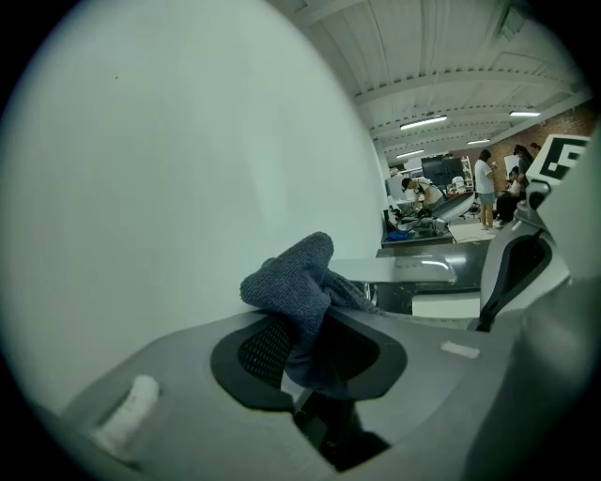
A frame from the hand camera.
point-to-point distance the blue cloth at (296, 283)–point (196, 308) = 6.5 cm
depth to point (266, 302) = 7.1 cm
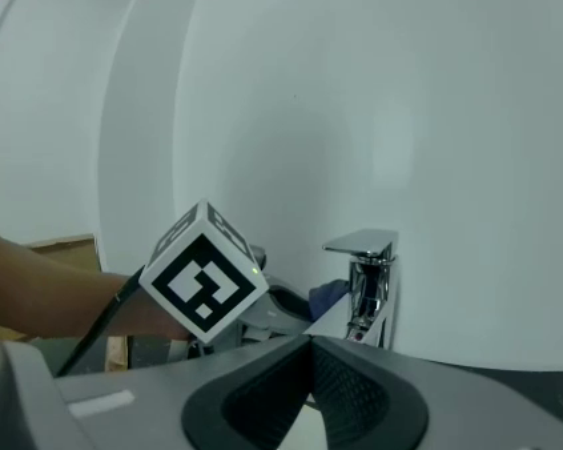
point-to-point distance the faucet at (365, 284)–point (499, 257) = 16.3 cm
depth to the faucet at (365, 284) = 17.0 cm
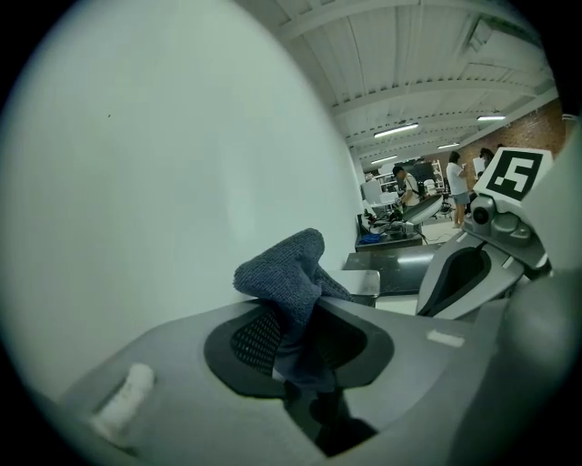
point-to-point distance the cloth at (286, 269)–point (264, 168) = 19.3 cm
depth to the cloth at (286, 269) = 8.6 cm
